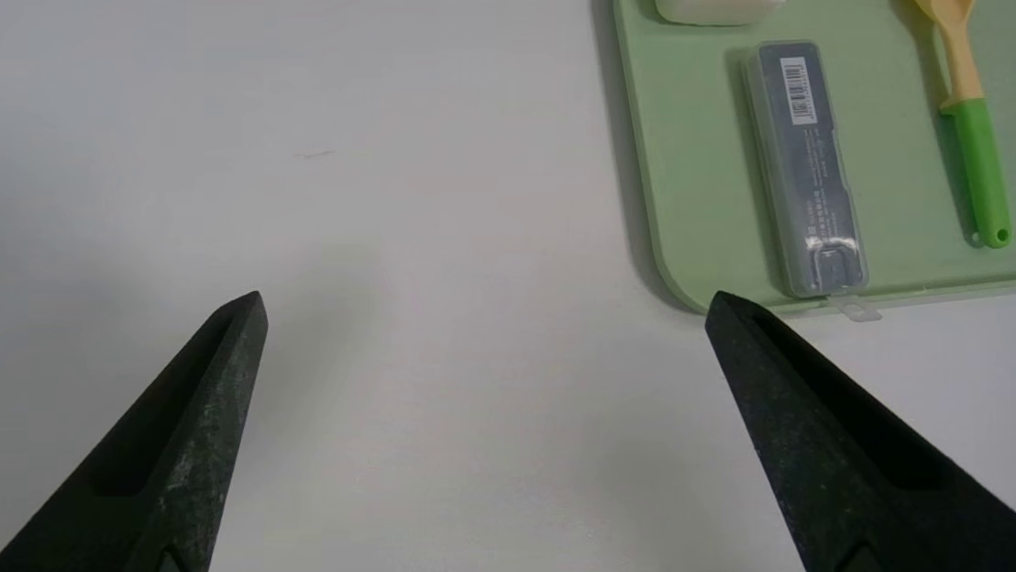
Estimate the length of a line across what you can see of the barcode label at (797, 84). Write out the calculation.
Physical size: about 3.5 cm
Endpoints: (792, 57), (805, 124)
Size in pixels = sqrt((805 - 792)^2 + (124 - 57)^2) = 68 px
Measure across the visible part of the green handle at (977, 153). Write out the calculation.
Physical size: about 7.7 cm
Endpoints: (963, 101), (1004, 246)
Size in pixels = sqrt((1004 - 963)^2 + (246 - 101)^2) = 151 px
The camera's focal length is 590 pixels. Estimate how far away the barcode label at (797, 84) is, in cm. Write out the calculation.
Depth = focal length * physical size / size in pixels = 590 * 3.5 / 68 = 30.4 cm
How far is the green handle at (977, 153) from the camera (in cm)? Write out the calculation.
Depth = focal length * physical size / size in pixels = 590 * 7.7 / 151 = 30.1 cm
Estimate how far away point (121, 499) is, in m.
0.073
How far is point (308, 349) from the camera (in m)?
0.257
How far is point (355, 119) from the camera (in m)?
0.273
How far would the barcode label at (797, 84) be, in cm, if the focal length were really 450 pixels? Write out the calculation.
Depth = focal length * physical size / size in pixels = 450 * 3.5 / 68 = 23.2 cm
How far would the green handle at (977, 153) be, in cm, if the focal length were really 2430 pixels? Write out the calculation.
Depth = focal length * physical size / size in pixels = 2430 * 7.7 / 151 = 123.9 cm
